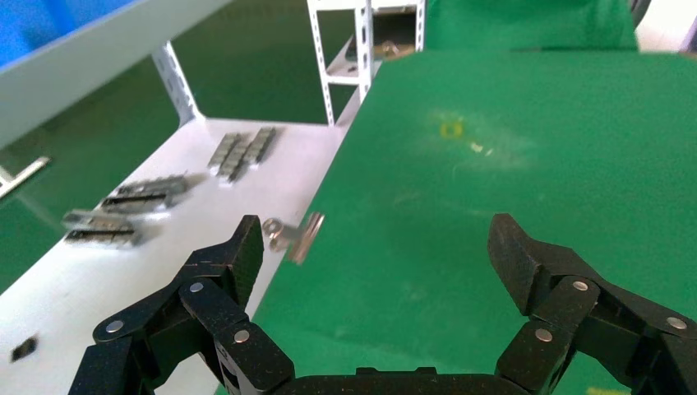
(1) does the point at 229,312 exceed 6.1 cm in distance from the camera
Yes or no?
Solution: yes
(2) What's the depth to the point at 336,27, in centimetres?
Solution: Roughly 274.7 cm from the viewpoint.
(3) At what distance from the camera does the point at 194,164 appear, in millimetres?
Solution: About 751 mm from the camera.
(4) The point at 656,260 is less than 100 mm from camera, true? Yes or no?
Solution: no
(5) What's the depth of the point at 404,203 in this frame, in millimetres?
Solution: Estimated at 445 mm.
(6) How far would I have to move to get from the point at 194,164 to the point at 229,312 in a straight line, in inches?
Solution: roughly 28.6 in
